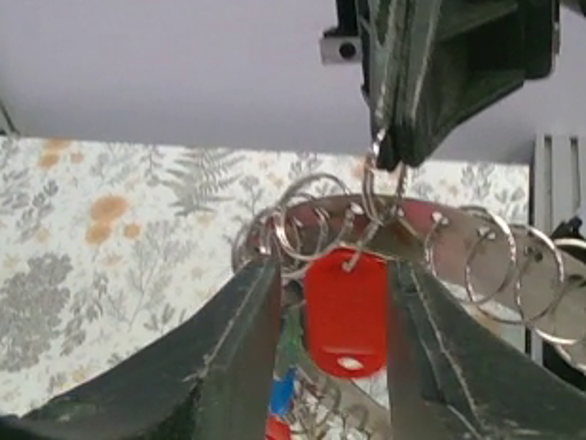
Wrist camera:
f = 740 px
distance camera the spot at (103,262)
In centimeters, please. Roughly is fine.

~82 centimeters

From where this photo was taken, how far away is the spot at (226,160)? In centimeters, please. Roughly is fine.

~91 centimeters

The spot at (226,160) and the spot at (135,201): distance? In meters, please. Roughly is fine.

~0.12 meters

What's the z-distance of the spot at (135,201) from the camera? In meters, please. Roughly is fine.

~0.88 meters

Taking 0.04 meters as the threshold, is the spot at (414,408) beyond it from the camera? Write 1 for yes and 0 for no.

1

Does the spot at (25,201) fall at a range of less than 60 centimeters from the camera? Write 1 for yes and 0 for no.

0

